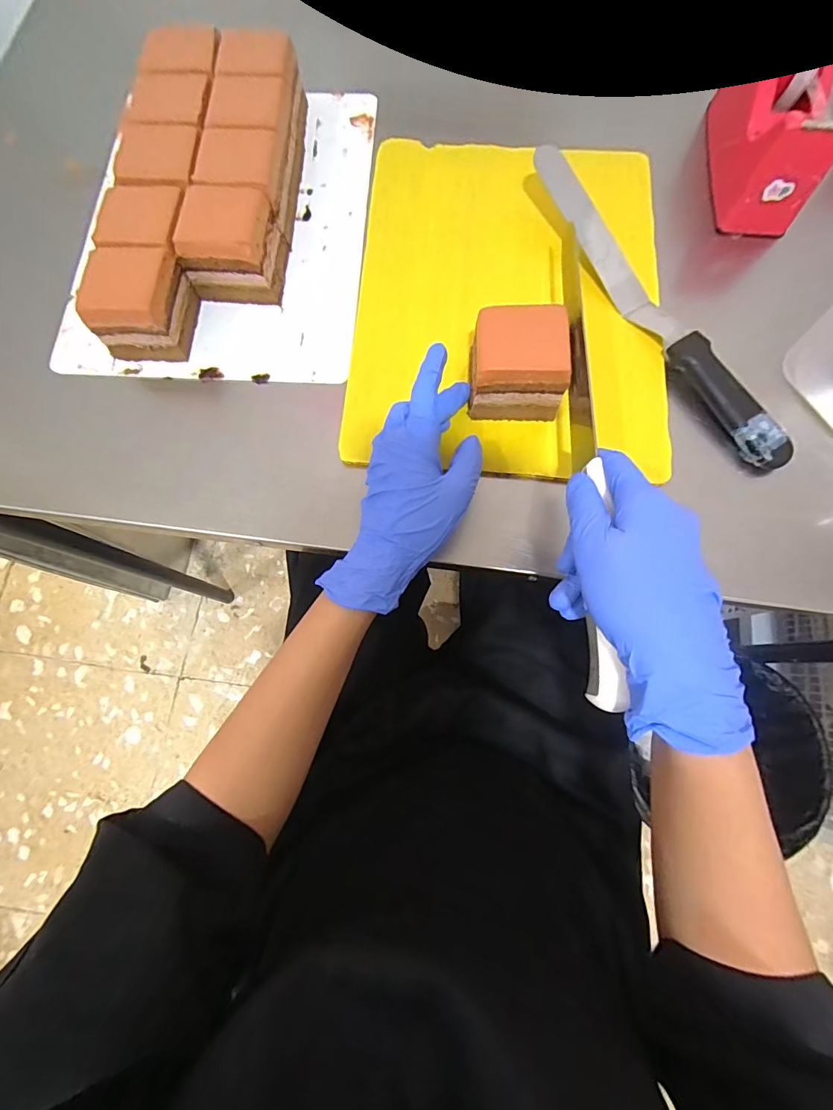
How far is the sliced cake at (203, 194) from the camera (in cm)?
36.1
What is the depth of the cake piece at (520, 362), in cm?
32.0
